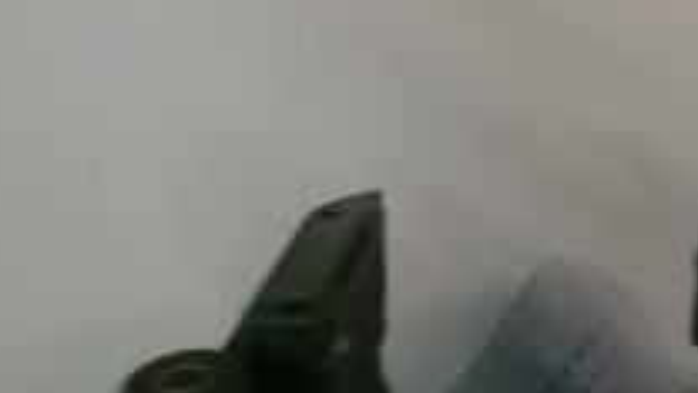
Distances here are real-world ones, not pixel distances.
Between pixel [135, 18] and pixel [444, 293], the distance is 10.1 centimetres.
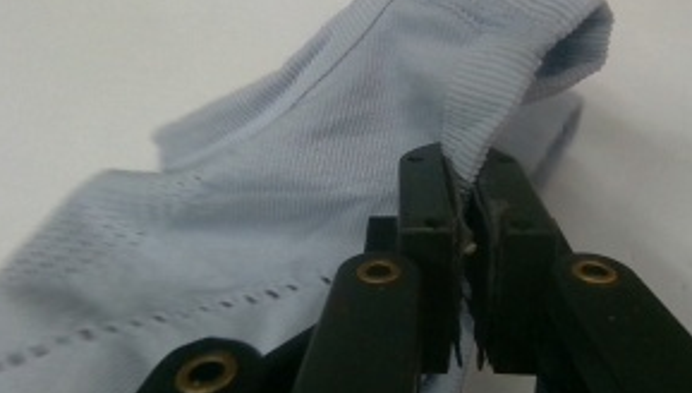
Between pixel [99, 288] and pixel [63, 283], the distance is 1.3 centimetres.
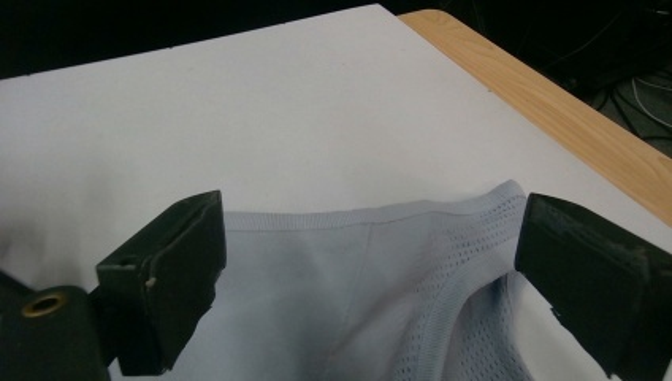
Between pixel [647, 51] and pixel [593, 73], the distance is 30.5 centimetres.
